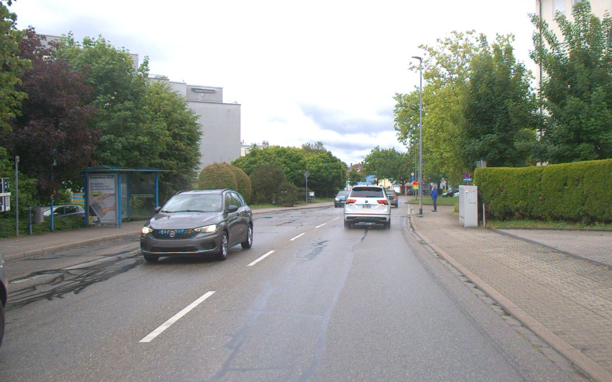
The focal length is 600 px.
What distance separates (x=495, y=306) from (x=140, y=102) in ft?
75.2

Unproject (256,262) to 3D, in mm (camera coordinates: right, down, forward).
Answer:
(-1012, 1417, 12433)

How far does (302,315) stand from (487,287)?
11.2ft

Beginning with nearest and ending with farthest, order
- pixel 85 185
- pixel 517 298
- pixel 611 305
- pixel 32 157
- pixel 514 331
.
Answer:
pixel 514 331
pixel 611 305
pixel 517 298
pixel 32 157
pixel 85 185

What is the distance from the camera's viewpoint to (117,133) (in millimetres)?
26707

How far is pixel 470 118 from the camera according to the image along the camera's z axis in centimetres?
3119

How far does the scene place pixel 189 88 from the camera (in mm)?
70632

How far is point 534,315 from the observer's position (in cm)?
719

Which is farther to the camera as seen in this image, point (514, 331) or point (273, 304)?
point (273, 304)

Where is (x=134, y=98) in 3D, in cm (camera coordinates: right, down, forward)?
(-777, -404, 2741)

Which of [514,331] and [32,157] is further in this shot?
[32,157]

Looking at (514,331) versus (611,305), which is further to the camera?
(611,305)

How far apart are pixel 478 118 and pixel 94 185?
62.7 feet

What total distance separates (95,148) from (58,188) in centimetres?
345

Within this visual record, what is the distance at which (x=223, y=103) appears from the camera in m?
73.0

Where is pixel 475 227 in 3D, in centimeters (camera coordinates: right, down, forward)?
(619, 127, 2182)

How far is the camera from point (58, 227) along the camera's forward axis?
2346 centimetres

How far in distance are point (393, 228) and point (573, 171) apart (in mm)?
7139

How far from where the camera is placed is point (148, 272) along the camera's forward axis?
11.4 m

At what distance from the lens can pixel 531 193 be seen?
2077 cm

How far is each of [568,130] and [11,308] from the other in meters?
24.7

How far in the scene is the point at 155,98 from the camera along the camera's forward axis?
33129 mm

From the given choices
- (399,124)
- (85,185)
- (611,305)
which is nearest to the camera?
(611,305)
